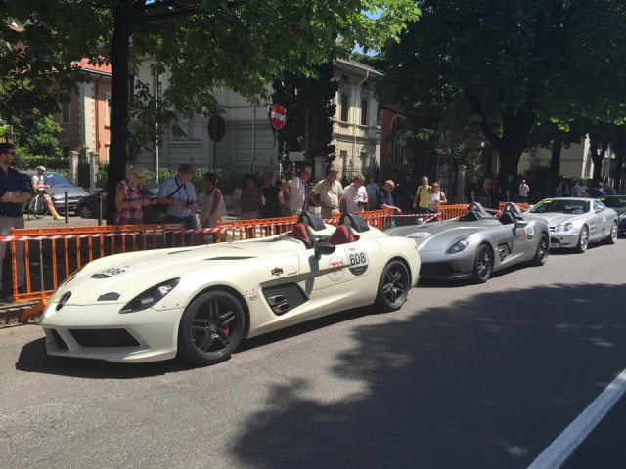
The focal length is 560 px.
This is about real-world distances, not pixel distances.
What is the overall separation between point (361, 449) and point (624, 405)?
2.10 meters

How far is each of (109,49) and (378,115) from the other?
32187 mm

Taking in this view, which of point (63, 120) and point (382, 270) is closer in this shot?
point (382, 270)

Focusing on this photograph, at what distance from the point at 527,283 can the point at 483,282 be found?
72 cm

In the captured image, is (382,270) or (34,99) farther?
(34,99)

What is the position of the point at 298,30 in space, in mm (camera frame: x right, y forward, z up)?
(-215, 8570, 3094)

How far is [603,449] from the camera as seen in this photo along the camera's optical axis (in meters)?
3.46

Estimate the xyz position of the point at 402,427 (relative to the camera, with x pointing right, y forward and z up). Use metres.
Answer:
(0.59, 3.72, -1.27)

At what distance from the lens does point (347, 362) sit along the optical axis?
509 centimetres

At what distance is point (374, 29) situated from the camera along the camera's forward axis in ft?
32.4

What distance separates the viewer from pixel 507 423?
3.82 metres

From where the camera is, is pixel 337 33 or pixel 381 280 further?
pixel 337 33

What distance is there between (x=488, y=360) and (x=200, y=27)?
830cm

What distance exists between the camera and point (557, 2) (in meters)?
17.9

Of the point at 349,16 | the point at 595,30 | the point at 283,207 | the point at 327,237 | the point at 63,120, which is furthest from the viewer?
the point at 63,120

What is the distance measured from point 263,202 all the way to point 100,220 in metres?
3.60

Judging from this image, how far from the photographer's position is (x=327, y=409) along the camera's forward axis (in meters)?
4.01

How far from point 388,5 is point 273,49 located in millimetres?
2197

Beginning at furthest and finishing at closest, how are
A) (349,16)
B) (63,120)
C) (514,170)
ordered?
(63,120)
(514,170)
(349,16)

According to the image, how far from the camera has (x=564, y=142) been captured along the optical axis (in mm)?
30312

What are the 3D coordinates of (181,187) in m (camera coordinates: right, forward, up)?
(-2.01, 8.64, 0.73)

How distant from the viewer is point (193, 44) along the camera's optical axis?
36.7 ft

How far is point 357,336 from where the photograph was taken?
233 inches
